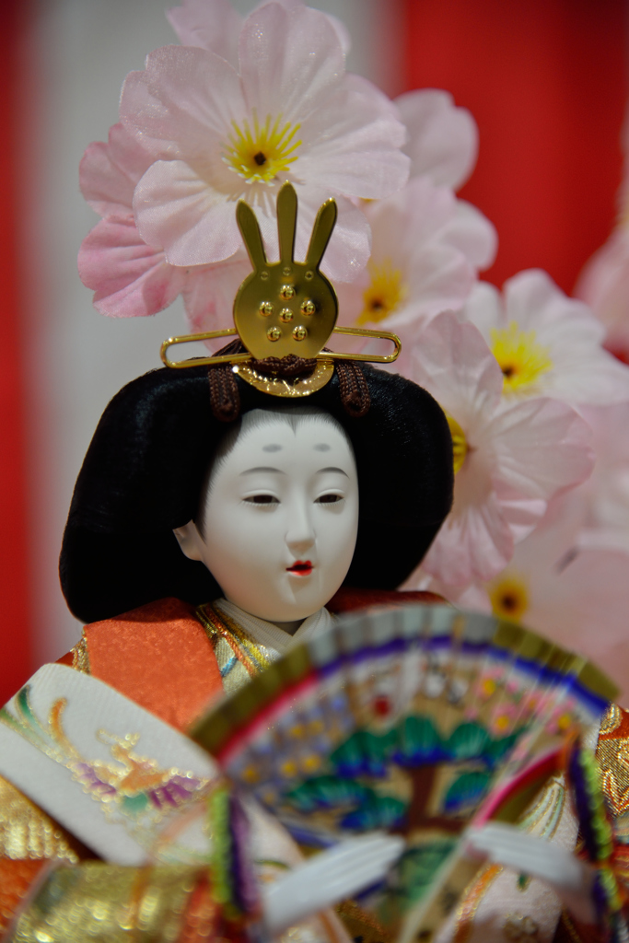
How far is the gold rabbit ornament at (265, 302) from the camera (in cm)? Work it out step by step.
Endpoints: (160, 355), (399, 341)
Real span: about 5.0 cm
Span in pixels = sqrt((399 - 160)^2 + (355 - 341)^2) = 239 px
Focal length: about 3140 px
Distance = focal length * real span / span in pixels = 3140 * 5.0 / 239 = 65.7 cm
